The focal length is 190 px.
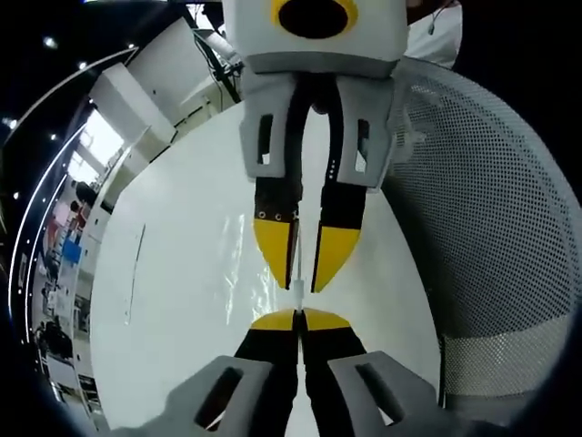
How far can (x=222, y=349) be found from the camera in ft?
0.674

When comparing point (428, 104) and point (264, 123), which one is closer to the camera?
point (264, 123)

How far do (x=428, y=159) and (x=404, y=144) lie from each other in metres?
0.043

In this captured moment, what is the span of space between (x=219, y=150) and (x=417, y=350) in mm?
568

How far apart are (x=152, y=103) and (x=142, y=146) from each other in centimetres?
126.1

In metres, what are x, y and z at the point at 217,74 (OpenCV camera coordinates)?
(-0.356, -0.655, 0.634)

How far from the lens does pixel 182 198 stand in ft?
1.380

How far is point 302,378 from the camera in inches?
6.00

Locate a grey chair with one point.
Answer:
(482, 246)

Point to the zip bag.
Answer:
(298, 273)

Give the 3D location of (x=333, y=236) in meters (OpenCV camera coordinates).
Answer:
(0.022, 0.010, 0.112)

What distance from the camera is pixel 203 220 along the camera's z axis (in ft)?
1.122

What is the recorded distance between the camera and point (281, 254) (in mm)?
121

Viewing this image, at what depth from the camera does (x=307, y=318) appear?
95 mm

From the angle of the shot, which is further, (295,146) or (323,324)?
(295,146)

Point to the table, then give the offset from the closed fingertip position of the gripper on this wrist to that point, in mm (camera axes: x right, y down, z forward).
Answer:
(182, 273), offset (-205, 49, 173)

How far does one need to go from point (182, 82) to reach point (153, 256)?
4696 mm

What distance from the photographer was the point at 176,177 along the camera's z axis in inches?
19.62

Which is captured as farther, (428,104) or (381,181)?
(428,104)

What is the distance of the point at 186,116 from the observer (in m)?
3.628
